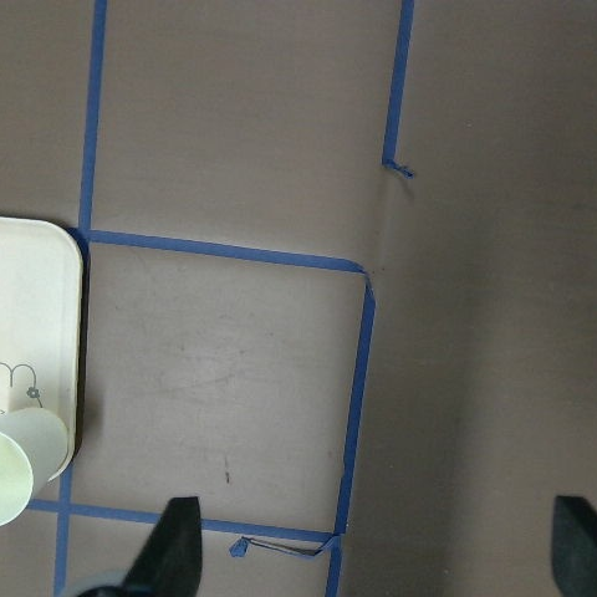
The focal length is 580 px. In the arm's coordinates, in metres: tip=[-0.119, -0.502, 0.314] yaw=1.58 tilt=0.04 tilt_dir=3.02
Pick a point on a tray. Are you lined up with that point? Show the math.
Tray: pixel (9, 274)
Going straight down, the gripper lands at: (354, 339)
Gap right in the picture ~ -0.283 m
Gap up in the picture ~ 0.062 m
Picture right, in the arm's axes = (cos(yaw), sin(yaw)) = (cos(1.58), sin(1.58)) = (-0.009, 1.000)
Picture up, in the arm's axes = (-sin(yaw), cos(yaw)) = (-1.000, -0.009)
Move = gap right * picture right + gap up * picture up = -0.283 * (-0.009, 1.000) + 0.062 * (-1.000, -0.009) = (-0.059, -0.284) m
Target = tip + move = (-0.119, -0.502) + (-0.059, -0.284) = (-0.178, -0.786) m
Distance to move = sqrt((-0.059)**2 + (-0.284)**2) = 0.290 m
Lined up (within 0.02 m)? 0.290 >= 0.02, so no
